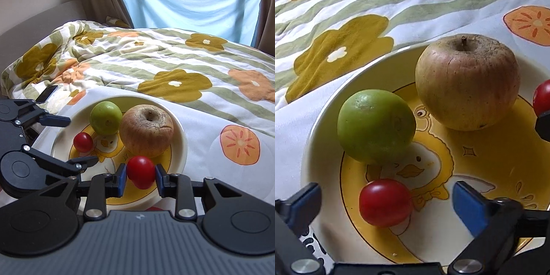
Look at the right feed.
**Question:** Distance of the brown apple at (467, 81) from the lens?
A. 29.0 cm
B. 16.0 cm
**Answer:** B

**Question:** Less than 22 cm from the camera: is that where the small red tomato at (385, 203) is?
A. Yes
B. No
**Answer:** A

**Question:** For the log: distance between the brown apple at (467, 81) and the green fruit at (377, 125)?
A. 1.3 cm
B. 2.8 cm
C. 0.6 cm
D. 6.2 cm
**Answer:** D

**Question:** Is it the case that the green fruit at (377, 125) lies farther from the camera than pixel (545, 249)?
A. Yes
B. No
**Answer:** A

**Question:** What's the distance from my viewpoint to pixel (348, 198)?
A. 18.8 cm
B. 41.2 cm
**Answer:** A

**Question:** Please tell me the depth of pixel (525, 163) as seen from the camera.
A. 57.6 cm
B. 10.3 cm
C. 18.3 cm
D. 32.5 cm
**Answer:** C

